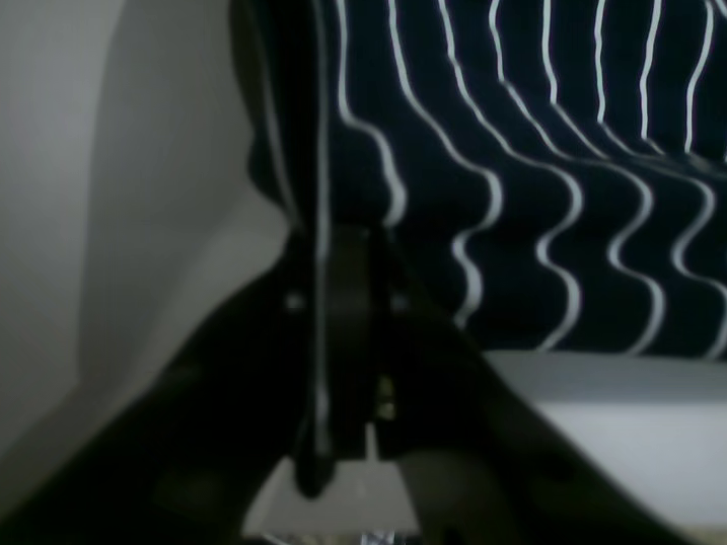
> Give me the depth of the t-shirt at (639, 171).
A) 0.36m B) 0.20m
B) 0.20m
> Is the spot at (606, 305) at less than 0.5m from the camera?
A) Yes B) No
A) Yes
> If I'm looking through this camera, how far away is the spot at (182, 26)?
A) 0.32m B) 0.20m
B) 0.20m
> Quick one: depth of the spot at (508, 285)?
A) 0.30m B) 0.18m
B) 0.18m
> What's the camera's distance to the spot at (269, 240)?
A) 0.40m B) 0.21m
B) 0.21m
> What's the straight distance from the t-shirt at (639, 171) over to the spot at (269, 240)?
A) 0.07m B) 0.04m C) 0.14m D) 0.02m
C) 0.14m
> How far from the camera would you say the spot at (129, 184) is?
A) 0.09m B) 0.02m C) 0.04m D) 0.20m
D) 0.20m
> Estimate depth: the spot at (135, 315).
A) 0.20m B) 0.11m
A) 0.20m
